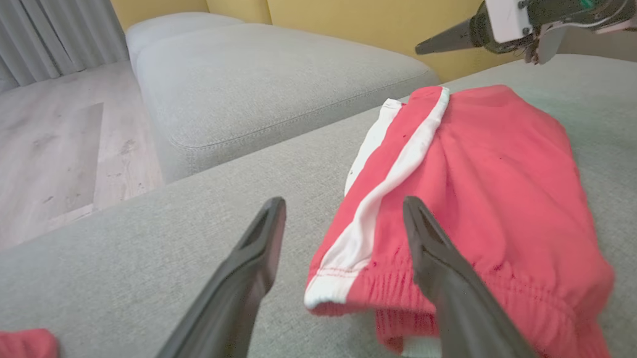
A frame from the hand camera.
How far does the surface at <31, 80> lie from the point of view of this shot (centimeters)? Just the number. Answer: 266.3
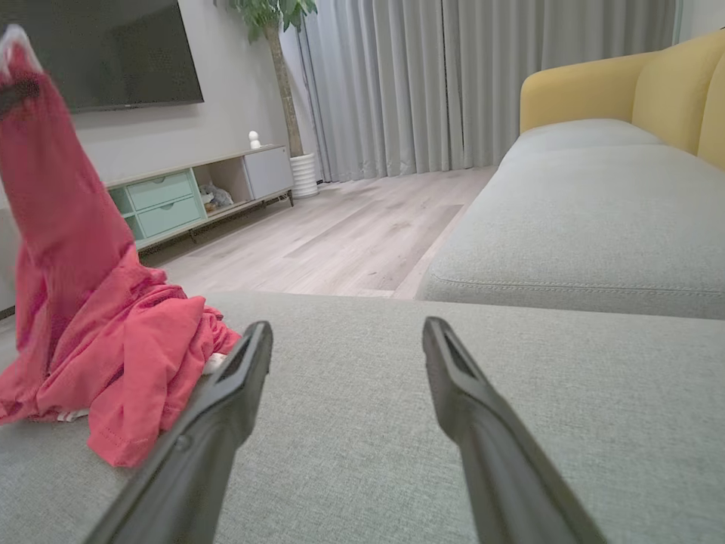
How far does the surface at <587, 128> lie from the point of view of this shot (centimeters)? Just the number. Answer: 181.1
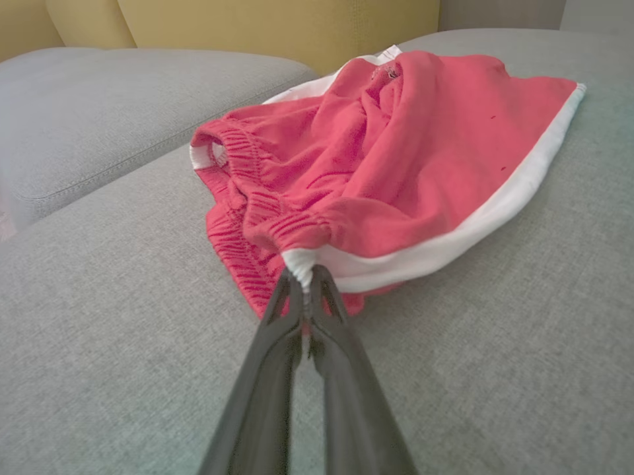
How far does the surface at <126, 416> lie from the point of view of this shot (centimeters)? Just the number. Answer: 11.4
